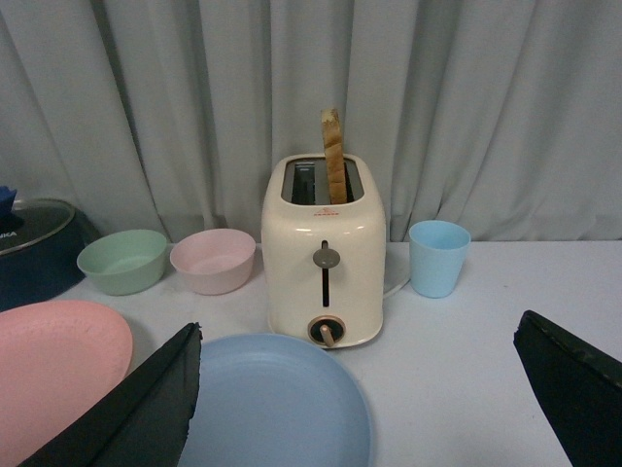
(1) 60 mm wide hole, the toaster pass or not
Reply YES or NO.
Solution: NO
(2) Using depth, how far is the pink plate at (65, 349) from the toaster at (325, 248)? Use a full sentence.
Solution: Going straight from the pink plate at (65, 349) to the toaster at (325, 248) covers 330 mm.
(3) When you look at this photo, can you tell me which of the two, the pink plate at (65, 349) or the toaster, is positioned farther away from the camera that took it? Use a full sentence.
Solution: Of the pink plate at (65, 349) and the toaster, the camera is farther from the pink plate.
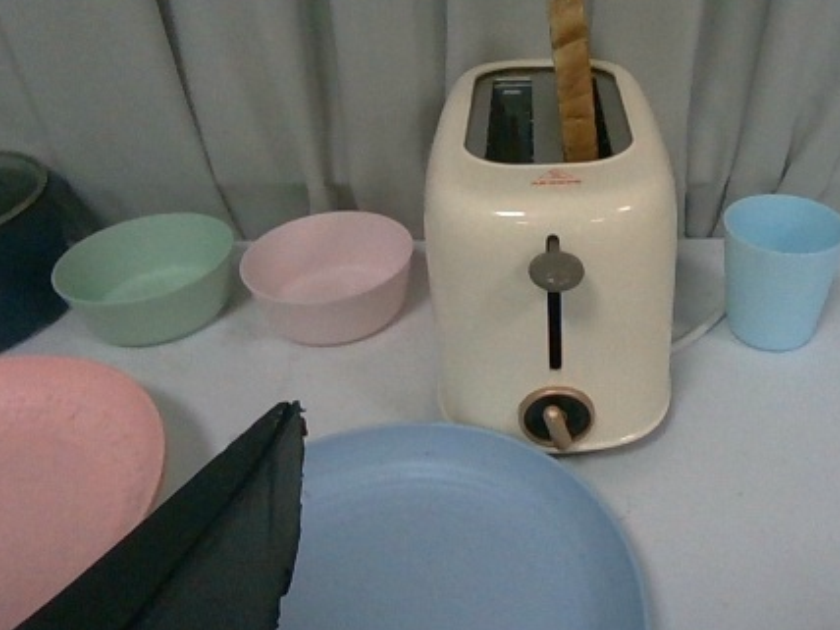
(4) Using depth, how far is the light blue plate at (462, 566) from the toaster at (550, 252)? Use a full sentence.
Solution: Going straight from the light blue plate at (462, 566) to the toaster at (550, 252) covers 159 mm.
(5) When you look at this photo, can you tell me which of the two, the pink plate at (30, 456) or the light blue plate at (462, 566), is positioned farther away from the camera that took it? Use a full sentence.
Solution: Of the pink plate at (30, 456) and the light blue plate at (462, 566), the camera is farther from the pink plate.
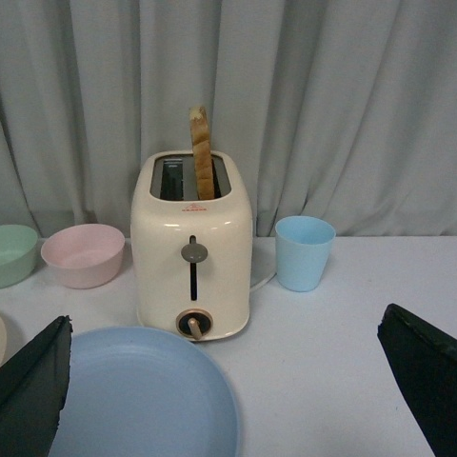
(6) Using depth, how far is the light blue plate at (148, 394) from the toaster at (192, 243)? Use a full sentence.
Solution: Going straight from the light blue plate at (148, 394) to the toaster at (192, 243) covers 159 mm.
